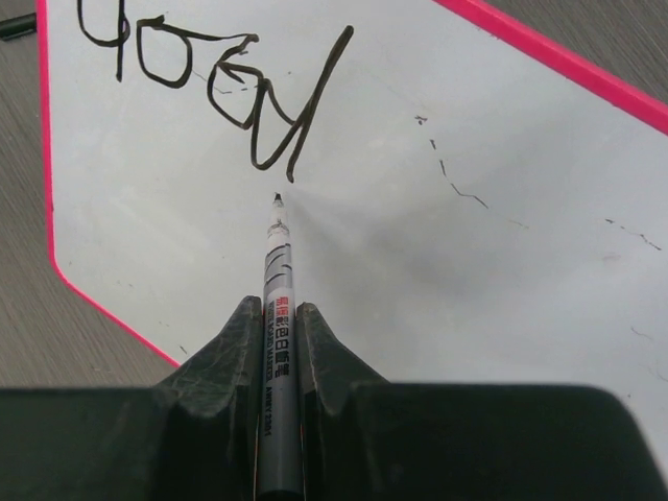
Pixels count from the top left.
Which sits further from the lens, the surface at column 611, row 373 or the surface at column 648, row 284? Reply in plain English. The surface at column 611, row 373, by depth.
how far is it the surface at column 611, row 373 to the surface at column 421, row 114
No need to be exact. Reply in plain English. Straight line: 13 cm.
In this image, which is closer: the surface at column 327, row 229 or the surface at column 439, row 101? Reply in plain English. The surface at column 439, row 101 is nearer.
